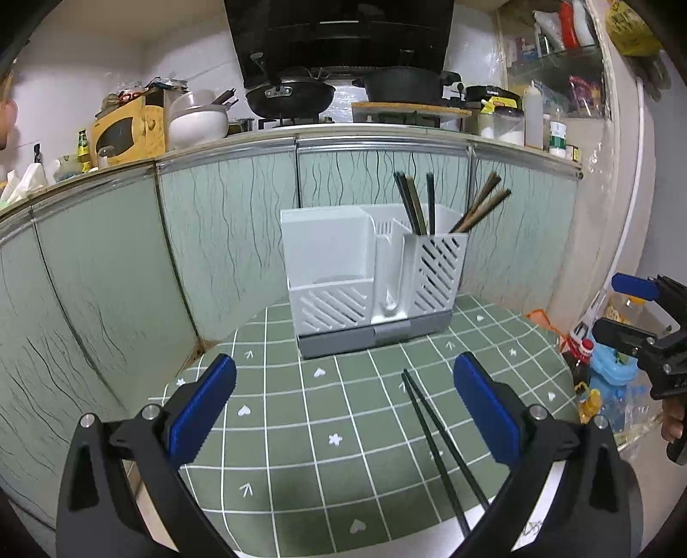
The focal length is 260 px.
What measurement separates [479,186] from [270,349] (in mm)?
626

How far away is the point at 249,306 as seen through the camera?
0.816 metres

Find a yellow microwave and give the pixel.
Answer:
[127, 131]

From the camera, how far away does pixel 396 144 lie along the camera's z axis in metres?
0.574

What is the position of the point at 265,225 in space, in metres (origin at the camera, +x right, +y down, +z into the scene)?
(-0.210, -0.160, 0.686)

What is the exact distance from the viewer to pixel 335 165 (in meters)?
0.608

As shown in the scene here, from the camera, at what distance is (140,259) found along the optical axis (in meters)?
0.584

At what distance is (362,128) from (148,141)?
819mm

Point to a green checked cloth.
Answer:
[326, 429]

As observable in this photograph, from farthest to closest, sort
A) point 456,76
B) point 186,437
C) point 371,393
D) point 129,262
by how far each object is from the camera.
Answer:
point 456,76 > point 129,262 > point 371,393 > point 186,437

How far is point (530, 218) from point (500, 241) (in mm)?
131

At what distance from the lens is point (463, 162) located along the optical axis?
582 mm

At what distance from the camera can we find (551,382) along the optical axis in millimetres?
275

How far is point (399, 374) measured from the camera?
1.060 feet

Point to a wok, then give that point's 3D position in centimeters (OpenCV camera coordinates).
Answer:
(290,92), at (-16.5, -59.9, 65.5)

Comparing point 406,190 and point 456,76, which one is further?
point 456,76

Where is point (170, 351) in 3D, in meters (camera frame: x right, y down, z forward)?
(-0.572, 0.221, 0.717)

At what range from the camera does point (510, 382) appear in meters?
0.290

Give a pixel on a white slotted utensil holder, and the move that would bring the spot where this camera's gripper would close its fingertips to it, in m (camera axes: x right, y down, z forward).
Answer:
[374,279], offset (0.039, -0.041, 0.198)

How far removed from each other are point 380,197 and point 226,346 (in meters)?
0.501

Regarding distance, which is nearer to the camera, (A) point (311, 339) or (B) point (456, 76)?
(A) point (311, 339)
